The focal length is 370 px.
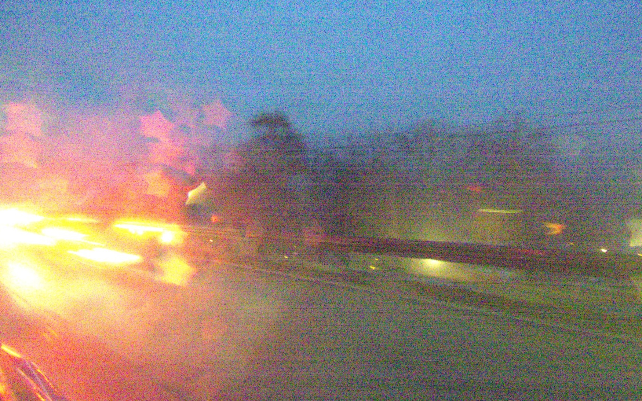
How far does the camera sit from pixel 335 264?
66337mm

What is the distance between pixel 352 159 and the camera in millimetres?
56448

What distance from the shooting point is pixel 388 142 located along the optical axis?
48.3 metres

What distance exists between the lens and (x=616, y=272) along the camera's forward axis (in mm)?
4441

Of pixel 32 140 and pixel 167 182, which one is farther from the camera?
pixel 167 182

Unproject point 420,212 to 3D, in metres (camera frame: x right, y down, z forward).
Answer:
(12.61, 1.44, 46.05)

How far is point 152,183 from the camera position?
62.3 m

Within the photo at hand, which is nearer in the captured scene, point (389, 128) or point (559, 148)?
point (559, 148)

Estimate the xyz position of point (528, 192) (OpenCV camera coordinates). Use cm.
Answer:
(2446, -86, 4274)

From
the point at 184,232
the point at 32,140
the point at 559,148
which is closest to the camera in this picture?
the point at 32,140

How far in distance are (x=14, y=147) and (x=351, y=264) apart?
56.1 meters

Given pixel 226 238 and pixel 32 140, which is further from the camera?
pixel 226 238

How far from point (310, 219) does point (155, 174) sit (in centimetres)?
3799

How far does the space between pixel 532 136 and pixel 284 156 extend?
34.1 metres

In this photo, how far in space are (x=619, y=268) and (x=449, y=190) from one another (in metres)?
58.9

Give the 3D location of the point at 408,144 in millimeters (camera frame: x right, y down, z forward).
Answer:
(11376, -7113, 47257)

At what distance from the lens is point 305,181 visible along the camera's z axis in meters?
33.9

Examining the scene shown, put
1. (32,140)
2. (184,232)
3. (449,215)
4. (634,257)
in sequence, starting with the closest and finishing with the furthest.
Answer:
1. (32,140)
2. (634,257)
3. (184,232)
4. (449,215)

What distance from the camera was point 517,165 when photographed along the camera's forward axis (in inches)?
1752

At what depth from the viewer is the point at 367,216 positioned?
152ft

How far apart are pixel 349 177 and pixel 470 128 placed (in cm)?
2091

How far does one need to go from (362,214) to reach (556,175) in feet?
76.6

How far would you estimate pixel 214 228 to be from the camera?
1018 centimetres
